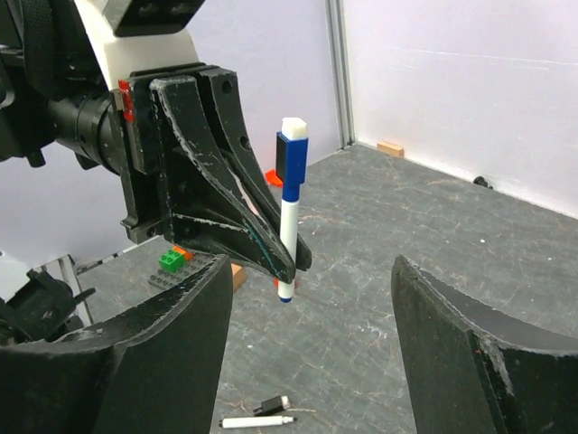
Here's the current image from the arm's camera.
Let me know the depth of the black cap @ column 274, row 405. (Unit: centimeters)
43.4

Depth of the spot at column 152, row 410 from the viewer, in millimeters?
76

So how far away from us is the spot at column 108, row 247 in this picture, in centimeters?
84.2

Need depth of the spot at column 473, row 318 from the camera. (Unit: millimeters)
83

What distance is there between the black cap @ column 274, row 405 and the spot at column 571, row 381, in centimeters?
43.5

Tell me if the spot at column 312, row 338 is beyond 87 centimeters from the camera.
no

